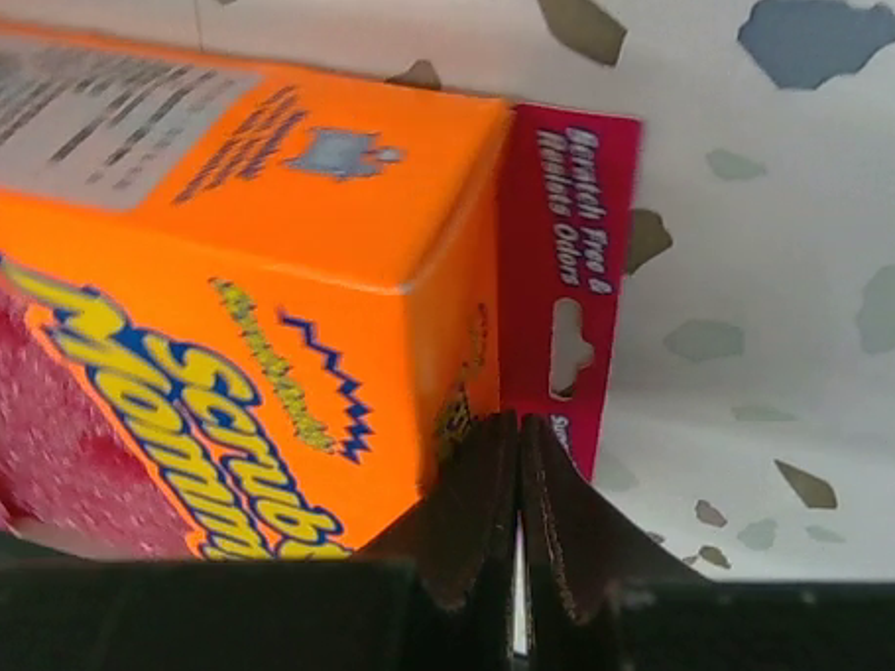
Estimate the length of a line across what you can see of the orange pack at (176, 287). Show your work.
True size ≈ 7.1 cm
Edges: (150, 476), (210, 55)
Apparent size = √((210 - 150)² + (476 - 55)²) = 425 px
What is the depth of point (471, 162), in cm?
10.1
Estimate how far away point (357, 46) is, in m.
0.11
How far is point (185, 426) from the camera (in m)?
0.12
